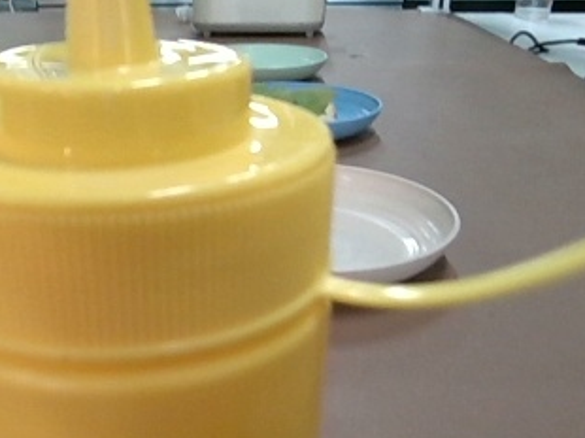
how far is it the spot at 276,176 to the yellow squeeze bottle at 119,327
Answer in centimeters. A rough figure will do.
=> 3cm
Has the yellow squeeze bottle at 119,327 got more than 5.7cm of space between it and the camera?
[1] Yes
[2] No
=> 1
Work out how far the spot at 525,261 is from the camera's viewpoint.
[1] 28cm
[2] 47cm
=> 2
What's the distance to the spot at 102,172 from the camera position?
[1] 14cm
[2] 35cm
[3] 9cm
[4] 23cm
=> 3
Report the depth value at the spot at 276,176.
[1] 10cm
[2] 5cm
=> 1
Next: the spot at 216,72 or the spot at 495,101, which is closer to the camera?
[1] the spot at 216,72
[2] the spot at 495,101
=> 1
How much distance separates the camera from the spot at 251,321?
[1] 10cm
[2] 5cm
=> 1
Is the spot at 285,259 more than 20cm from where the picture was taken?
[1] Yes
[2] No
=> 2
